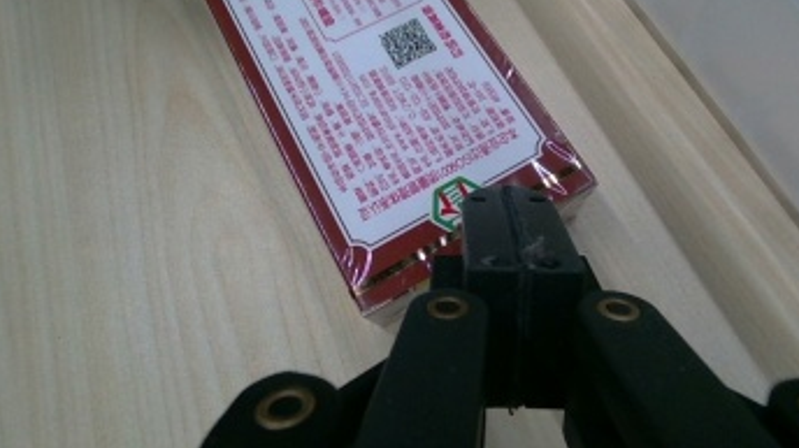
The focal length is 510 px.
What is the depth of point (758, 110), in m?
0.12
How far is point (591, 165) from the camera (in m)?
0.14
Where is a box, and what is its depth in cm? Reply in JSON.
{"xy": [407, 117], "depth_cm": 11.9}
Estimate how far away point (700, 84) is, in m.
0.14
